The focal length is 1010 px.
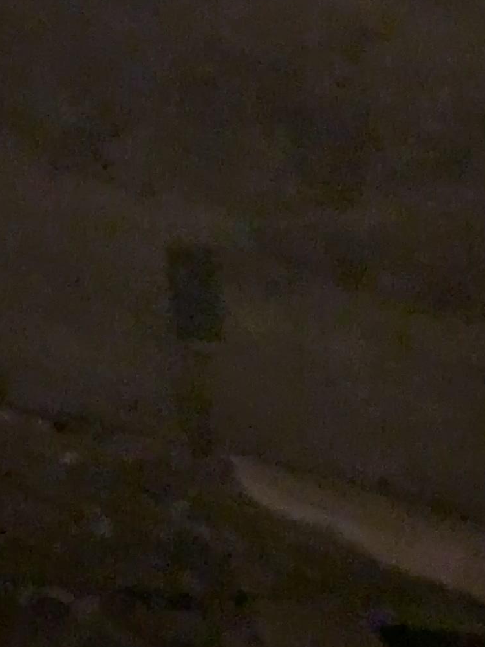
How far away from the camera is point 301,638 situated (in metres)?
2.37

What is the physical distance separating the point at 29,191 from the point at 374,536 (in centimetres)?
145

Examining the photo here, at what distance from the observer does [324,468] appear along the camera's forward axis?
10.5 feet

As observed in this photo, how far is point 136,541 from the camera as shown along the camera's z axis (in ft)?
8.83

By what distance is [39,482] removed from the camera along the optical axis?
2.89 metres

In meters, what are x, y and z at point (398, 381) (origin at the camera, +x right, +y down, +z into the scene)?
(0.47, 0.17, 3.08)

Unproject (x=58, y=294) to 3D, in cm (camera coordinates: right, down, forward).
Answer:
(-58, -9, 316)

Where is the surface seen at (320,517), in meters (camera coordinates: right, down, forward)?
(0.22, 0.56, 2.97)

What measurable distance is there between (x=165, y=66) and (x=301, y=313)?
2.75ft

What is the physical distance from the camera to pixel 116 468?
307cm

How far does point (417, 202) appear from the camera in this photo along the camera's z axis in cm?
292

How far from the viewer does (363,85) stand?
2.84 meters

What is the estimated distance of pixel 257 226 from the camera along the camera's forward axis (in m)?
3.01

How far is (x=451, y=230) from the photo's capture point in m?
2.92
